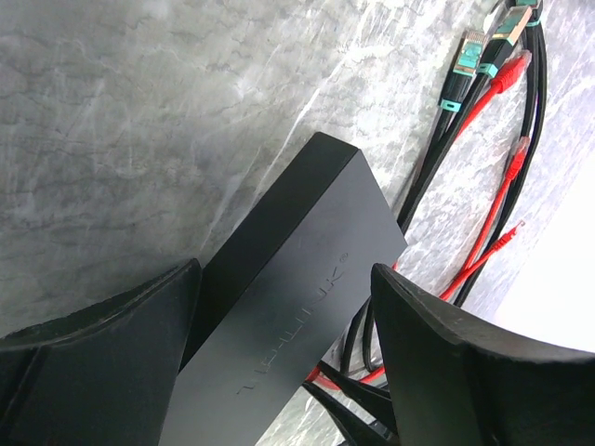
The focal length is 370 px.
Give the horizontal offset in the image from the fingertips to the red plug at x=511, y=72. In meters, please.
0.155 m to the right
what's the forward distance to the red plug at x=511, y=72 from the fingertips along the gripper's pointing direction
In meters, please.
0.164 m
